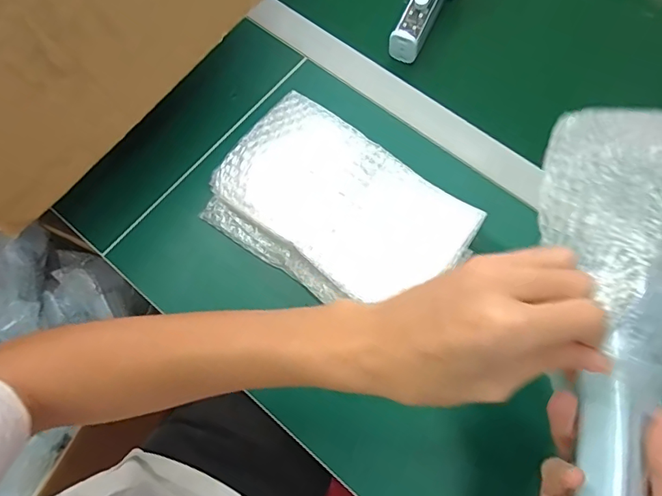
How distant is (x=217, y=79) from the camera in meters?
0.477

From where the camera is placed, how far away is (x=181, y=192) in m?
0.487

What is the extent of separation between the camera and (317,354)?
268mm

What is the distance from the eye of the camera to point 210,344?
289 mm

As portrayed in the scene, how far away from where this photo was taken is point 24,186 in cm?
38.0

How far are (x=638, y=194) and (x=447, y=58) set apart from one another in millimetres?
535

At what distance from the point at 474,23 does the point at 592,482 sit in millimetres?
654

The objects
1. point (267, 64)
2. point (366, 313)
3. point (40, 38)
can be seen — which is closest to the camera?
point (366, 313)

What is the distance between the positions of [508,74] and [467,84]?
0.063m

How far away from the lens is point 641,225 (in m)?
0.276

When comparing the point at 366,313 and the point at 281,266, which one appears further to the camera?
the point at 281,266

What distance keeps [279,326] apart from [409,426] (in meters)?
0.201

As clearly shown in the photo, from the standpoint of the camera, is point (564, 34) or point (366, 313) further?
point (564, 34)

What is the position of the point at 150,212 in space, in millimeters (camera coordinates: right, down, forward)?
(-181, -35, 478)

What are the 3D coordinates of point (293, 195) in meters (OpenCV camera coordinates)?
(-0.033, -0.046, 0.420)

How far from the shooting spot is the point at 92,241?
45.4 cm

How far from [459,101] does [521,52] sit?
0.114m

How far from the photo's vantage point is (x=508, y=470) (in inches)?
14.66

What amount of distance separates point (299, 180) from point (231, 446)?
10.72 inches

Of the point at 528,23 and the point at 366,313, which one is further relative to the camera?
the point at 528,23

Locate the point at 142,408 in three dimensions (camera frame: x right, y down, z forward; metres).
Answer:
(-0.125, 0.106, 0.318)

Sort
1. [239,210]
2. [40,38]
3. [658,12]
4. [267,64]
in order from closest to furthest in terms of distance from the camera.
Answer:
[40,38]
[239,210]
[267,64]
[658,12]

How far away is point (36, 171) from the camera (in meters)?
0.383
